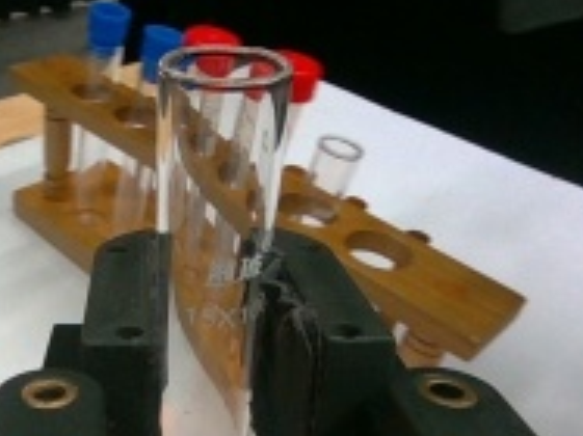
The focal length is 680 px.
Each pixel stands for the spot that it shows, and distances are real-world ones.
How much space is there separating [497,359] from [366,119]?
0.840 ft

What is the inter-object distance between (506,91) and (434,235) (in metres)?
0.661

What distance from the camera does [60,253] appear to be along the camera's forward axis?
334 millimetres

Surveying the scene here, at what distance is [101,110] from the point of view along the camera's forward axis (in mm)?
288

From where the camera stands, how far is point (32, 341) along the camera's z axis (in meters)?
0.279

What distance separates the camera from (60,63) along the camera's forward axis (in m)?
0.326

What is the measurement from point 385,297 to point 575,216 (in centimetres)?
29.5

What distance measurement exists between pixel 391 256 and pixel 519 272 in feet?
0.607

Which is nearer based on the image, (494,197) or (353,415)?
(353,415)

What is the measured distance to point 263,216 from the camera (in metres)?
0.075

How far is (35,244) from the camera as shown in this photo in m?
0.336

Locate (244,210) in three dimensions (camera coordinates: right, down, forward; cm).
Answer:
(-0.5, -0.1, 7.3)

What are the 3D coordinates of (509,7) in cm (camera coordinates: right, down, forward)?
(6.7, -6.6, 24.0)

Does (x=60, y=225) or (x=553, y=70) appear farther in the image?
(x=553, y=70)

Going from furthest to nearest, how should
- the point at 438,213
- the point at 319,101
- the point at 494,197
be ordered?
the point at 319,101 → the point at 494,197 → the point at 438,213

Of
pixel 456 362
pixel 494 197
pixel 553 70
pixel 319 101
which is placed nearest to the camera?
pixel 456 362

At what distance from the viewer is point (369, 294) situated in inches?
8.87

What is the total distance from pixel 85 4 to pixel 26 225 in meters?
2.497

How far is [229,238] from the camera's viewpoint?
7.4 cm

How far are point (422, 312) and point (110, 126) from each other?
0.147m

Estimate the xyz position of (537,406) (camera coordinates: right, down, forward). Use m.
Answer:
(0.104, 0.083, 0.318)

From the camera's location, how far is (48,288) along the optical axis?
31.1 cm

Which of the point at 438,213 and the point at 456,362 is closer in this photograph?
the point at 456,362
